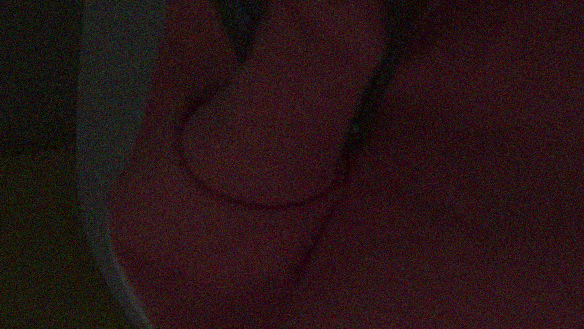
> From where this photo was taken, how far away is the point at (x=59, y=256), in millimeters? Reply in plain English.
433 millimetres or so.
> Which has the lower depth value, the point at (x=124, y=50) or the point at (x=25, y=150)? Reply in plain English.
The point at (x=124, y=50) is closest.
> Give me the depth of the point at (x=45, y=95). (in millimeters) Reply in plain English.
Roughly 571 millimetres from the viewpoint.
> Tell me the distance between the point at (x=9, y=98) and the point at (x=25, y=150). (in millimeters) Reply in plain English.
It comes to 57 millimetres.
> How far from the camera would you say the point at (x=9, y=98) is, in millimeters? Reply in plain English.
I'd estimate 544 millimetres.
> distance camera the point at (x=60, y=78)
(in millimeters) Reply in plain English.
Looks like 578 millimetres.
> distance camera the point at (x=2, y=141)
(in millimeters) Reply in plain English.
I'd say 551 millimetres.
